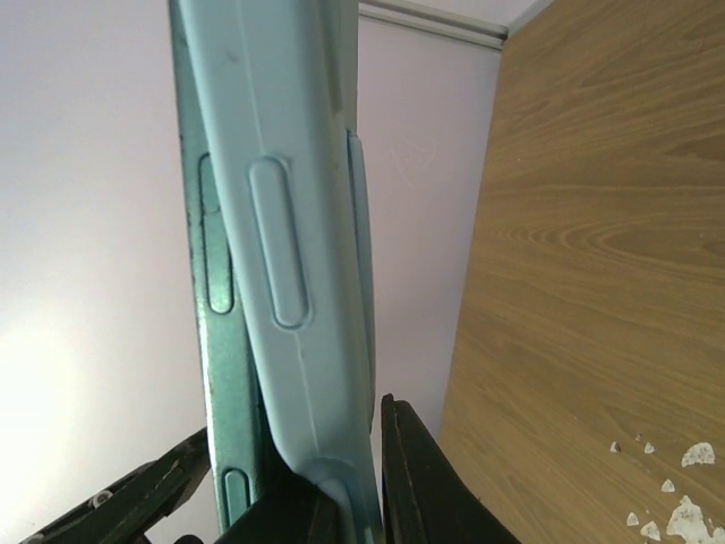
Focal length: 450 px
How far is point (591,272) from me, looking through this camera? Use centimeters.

That's 41.5cm.

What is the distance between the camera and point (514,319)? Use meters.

Its depth is about 0.539m.

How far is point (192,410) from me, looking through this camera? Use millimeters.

I'd say 697mm.

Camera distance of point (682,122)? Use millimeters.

Close to 339mm.

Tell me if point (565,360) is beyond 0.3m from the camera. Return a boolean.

true

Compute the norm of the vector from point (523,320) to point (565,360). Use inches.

The distance is about 3.5in.

